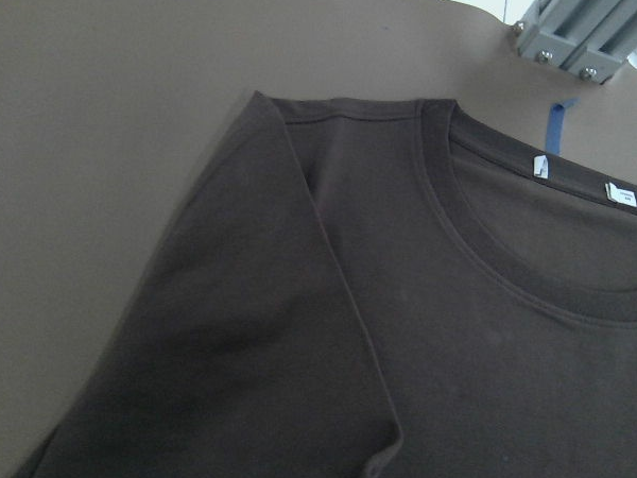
Q: How much more distant than the spot at x=231, y=132 is the spot at x=534, y=105?
A: About 5.1cm
Q: Along the viewing direction, how far away is the spot at x=524, y=422?
A: About 23.4cm
Q: What's the depth to the spot at x=440, y=464?
A: About 21.8cm
Q: Which of the spot at x=26, y=304 or the spot at x=167, y=160 is the shorter distance from the camera?
A: The spot at x=26, y=304
Q: Camera-to-spot at x=171, y=232 range?
A: About 23.9cm
Q: How far do you reckon the spot at x=231, y=132 is from the spot at x=440, y=464?
A: About 19.4cm
